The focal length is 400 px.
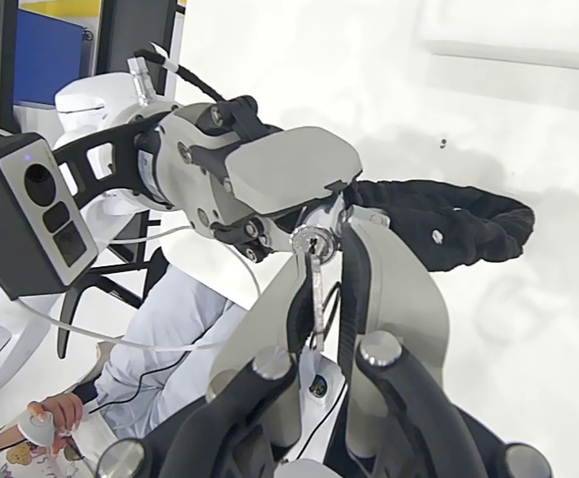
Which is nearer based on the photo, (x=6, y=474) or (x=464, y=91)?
(x=464, y=91)

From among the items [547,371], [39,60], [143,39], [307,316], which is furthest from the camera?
[39,60]

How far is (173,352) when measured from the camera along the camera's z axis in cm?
85.7

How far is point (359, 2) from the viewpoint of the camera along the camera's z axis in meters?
0.455

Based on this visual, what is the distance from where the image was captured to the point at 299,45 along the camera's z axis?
51.8 cm

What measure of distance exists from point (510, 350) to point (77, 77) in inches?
82.88

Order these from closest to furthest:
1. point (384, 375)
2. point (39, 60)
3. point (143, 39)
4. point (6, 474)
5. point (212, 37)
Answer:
point (384, 375), point (212, 37), point (6, 474), point (143, 39), point (39, 60)

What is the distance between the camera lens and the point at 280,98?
0.547 meters

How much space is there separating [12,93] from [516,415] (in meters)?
1.022

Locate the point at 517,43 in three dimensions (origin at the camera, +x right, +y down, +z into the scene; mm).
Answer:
(190, -166, 315)

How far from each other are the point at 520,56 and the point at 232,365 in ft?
1.224

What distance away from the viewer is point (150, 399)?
0.880 metres

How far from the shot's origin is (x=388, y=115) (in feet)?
1.451

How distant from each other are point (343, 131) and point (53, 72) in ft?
5.955

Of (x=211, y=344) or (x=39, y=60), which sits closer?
(x=211, y=344)

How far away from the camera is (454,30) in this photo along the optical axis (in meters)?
0.349

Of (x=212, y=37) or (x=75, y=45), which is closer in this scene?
(x=212, y=37)

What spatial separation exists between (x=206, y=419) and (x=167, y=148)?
0.187 metres

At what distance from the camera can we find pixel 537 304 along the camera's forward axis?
0.347 meters

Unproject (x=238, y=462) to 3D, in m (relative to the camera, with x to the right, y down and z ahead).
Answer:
(-0.010, 0.041, 0.073)

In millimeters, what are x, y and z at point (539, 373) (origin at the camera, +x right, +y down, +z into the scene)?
(239, 130, 347)

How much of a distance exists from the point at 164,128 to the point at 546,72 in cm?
32.6

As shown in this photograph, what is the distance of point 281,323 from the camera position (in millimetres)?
102
